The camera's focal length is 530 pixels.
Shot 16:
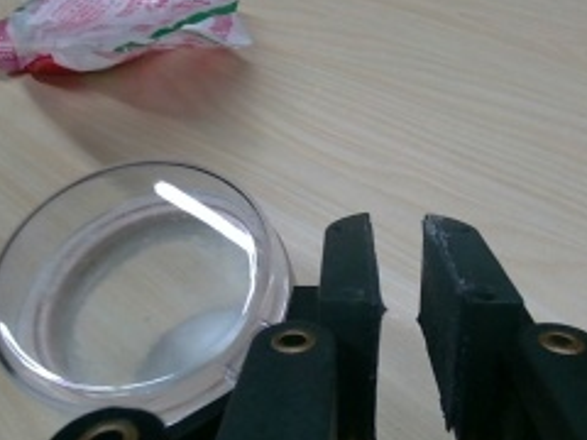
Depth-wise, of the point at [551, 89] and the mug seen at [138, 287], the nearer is the mug seen at [138, 287].
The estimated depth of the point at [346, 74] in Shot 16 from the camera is 35.9 centimetres.
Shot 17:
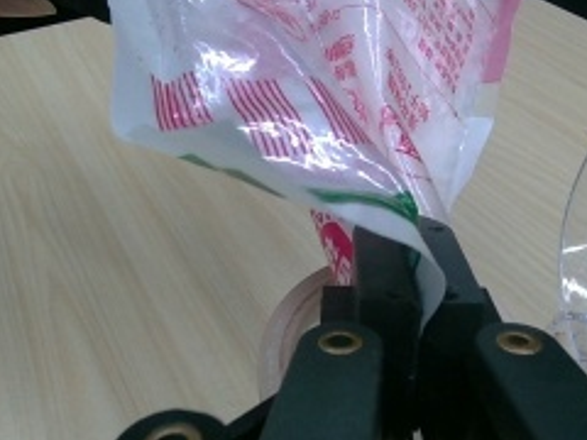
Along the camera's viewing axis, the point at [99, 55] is 47.1 centimetres out.
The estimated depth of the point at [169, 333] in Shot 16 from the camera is 25.6 centimetres.
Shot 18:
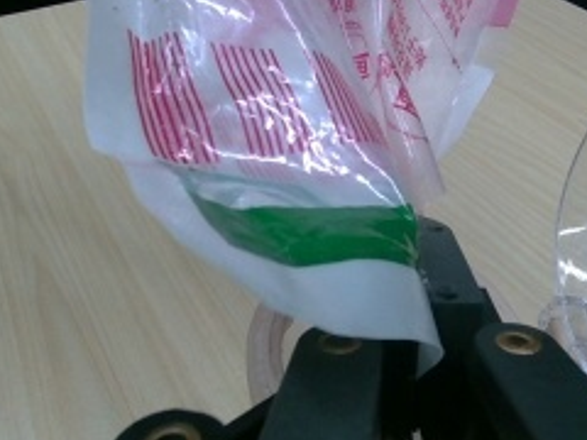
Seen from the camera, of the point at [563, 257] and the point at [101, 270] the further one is the point at [101, 270].
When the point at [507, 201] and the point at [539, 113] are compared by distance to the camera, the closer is the point at [507, 201].
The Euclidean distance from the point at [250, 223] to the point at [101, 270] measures 22.7 centimetres.
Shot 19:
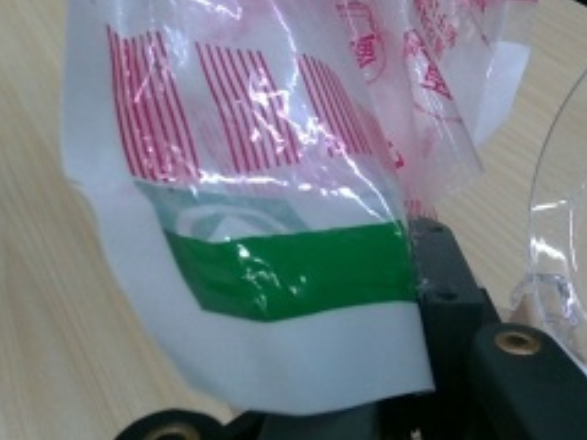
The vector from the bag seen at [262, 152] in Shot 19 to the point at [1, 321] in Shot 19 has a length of 23.4 centimetres.
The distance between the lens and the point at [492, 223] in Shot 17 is 31.2 centimetres.
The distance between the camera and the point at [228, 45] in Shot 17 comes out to 9.2 centimetres.
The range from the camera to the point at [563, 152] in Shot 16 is 28.6 centimetres.
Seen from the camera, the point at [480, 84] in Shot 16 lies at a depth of 33.3 centimetres.
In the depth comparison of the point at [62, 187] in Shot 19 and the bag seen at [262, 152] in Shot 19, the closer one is the bag seen at [262, 152] in Shot 19.
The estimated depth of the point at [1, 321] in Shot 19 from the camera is 25.8 centimetres.
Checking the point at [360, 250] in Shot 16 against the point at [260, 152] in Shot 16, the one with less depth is the point at [360, 250] in Shot 16.
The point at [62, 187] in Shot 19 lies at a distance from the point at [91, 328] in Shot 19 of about 10.2 centimetres.
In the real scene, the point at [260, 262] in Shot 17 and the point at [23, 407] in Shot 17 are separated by 12.8 centimetres, point to point.
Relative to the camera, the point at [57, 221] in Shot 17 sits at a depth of 32.9 centimetres.
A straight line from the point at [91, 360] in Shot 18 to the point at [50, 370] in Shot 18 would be 1.7 centimetres long.
